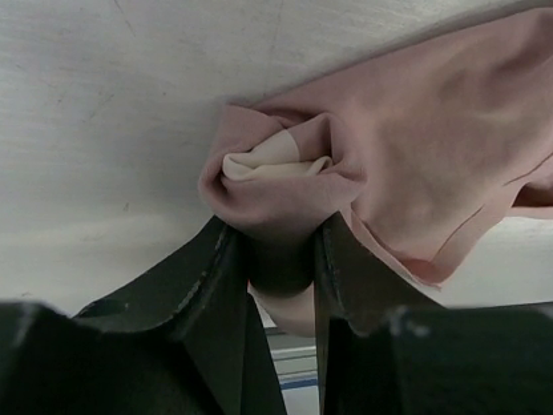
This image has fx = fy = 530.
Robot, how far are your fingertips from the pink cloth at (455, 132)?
about 5.1 centimeters
